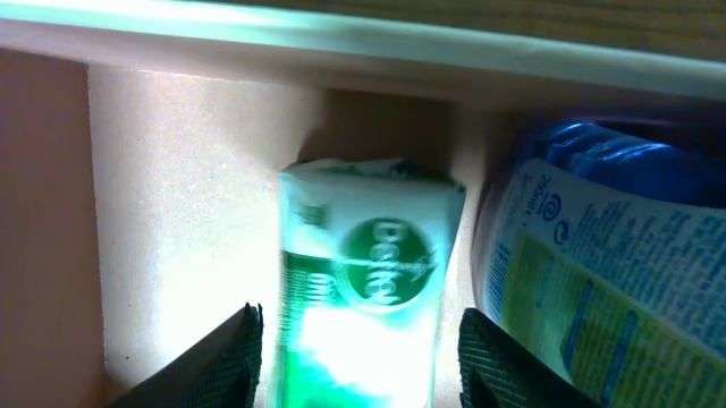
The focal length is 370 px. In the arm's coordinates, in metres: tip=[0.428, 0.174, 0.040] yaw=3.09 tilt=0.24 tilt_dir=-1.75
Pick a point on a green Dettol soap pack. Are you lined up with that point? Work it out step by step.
Green Dettol soap pack: at (371, 211)
Spot straight below the gripper: (357, 306)
Offset right in the picture ≈ 0.003 m
Offset up in the picture ≈ 0.029 m
Picture right, in the arm's axes = (cos(yaw), sin(yaw)) = (cos(3.09), sin(3.09)) = (-0.999, 0.052)
Picture up, in the arm's axes = (-sin(yaw), cos(yaw)) = (-0.052, -0.999)
Move = offset right × picture right + offset up × picture up = 0.003 × (-0.999, 0.052) + 0.029 × (-0.052, -0.999) = (-0.005, -0.029) m
Goal = tip + move = (0.428, 0.174) + (-0.005, -0.029) = (0.423, 0.145) m
Length of the move = √((-0.005)² + (-0.029)²) = 0.029 m
Lined up (within 0.02 m)? 0.029 ≥ 0.02, so no
